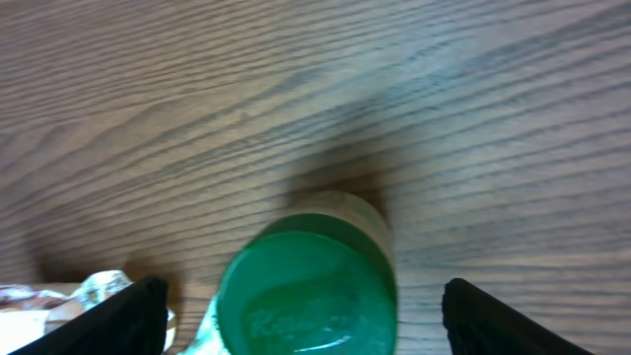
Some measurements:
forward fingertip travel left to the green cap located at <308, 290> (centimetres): 1
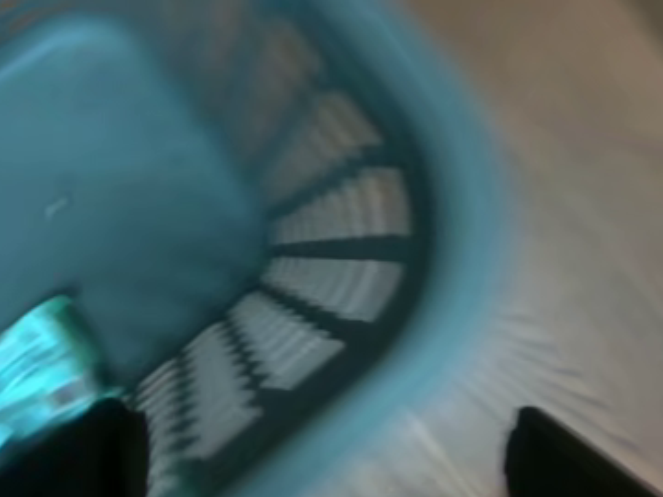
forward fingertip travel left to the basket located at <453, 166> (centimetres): 10
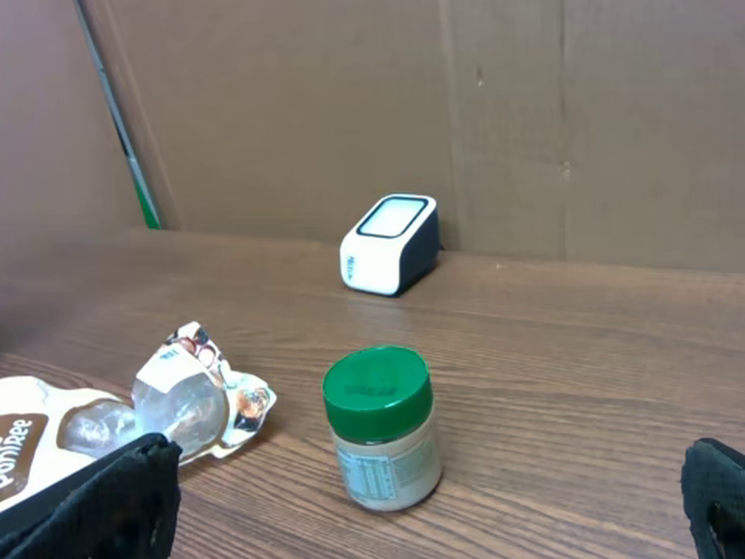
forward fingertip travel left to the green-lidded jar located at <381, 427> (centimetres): 15
